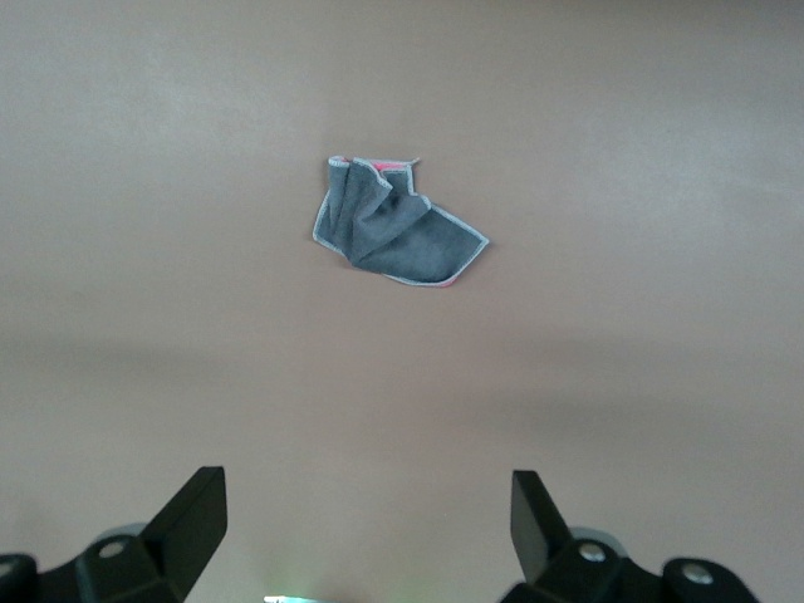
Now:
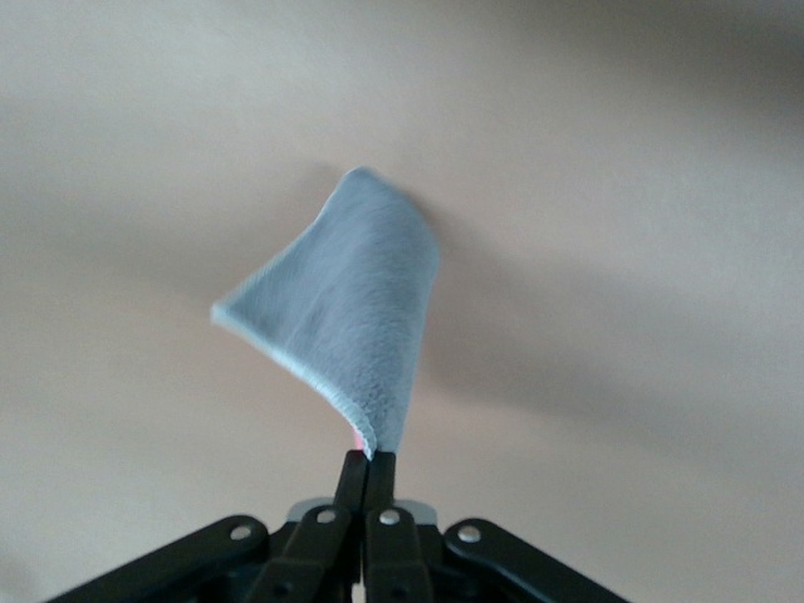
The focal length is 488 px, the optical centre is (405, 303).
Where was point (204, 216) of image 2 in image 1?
[133, 144]
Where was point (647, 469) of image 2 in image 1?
[544, 290]
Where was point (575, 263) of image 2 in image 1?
[436, 121]
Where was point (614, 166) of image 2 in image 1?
[446, 36]
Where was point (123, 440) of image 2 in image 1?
[99, 359]
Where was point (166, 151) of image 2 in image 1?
[93, 95]
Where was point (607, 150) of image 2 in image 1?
[437, 24]
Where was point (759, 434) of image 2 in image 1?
[626, 238]
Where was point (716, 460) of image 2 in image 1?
[598, 270]
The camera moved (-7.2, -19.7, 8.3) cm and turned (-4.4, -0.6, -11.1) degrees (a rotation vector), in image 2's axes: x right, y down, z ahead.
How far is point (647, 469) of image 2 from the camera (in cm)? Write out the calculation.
In image 1: (544, 290)
Lens distortion: small
Without the rotation = (544, 290) rotated by (4.4, 0.6, 11.1) degrees = (553, 280)
Shift in y = 280 - 469 = -189 px
Pixels from centre = 280 - 303 = -23 px
Depth = (focal length · move down - pixels from centre · move ahead) / shift = (488 · (-19.7) - (-23) · 8.3) / (-189) = (-9613.6 - (-190.9)) / (-189) = -9422.7 / (-189) = 49.9 cm
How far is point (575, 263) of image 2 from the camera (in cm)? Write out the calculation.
In image 1: (436, 121)
Lens distortion: small
Without the rotation = (436, 121) rotated by (4.4, 0.6, 11.1) degrees = (481, 87)
Shift in y = 87 - 263 = -176 px
Pixels from centre = 87 - 303 = -216 px
Depth = (focal length · move down - pixels from centre · move ahead) / shift = (488 · (-19.7) - (-216) · 8.3) / (-176) = (-9613.6 - (-1792.8)) / (-176) = -7820.8 / (-176) = 44.4 cm
